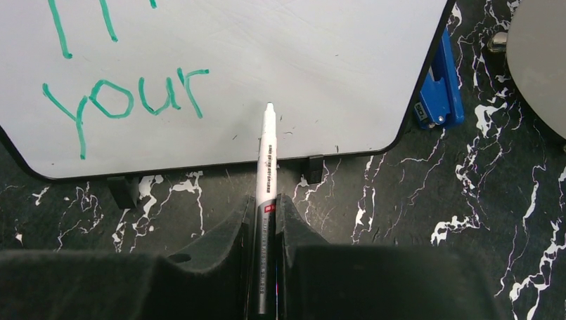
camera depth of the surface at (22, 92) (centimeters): 18.3
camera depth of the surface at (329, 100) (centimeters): 22.9
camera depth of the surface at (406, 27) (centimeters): 20.2
